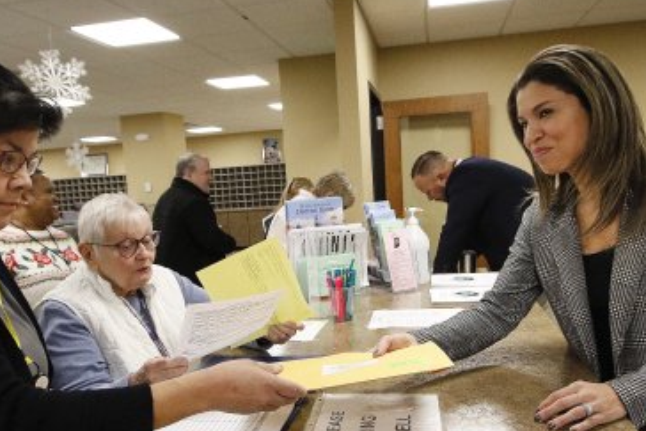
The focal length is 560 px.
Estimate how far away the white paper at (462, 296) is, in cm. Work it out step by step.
Endpoints: (429, 294), (484, 294)
Real size ≈ 19.9 cm
Size in pixels = 484 - 429 = 55 px
Depth = focal length · real size / size in pixels = 560 · 19.9 / 55 = 202.6 cm
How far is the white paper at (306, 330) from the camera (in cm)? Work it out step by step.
Endpoints: (289, 341), (327, 320)
Real size ≈ 12.7 cm
Size in pixels = √((327 - 289)² + (341 - 320)²) = 43 px
Depth = focal length · real size / size in pixels = 560 · 12.7 / 43 = 165.4 cm
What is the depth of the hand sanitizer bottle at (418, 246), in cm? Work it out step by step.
Endpoints: (411, 207), (428, 283)
Real size ≈ 32.4 cm
Size in pixels = √((428 - 411)² + (283 - 207)²) = 78 px
Depth = focal length · real size / size in pixels = 560 · 32.4 / 78 = 232.6 cm
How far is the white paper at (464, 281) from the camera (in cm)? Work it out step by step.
Endpoints: (430, 280), (495, 280)
Real size ≈ 27.0 cm
Size in pixels = 495 - 430 = 65 px
Depth = focal length · real size / size in pixels = 560 · 27.0 / 65 = 232.6 cm
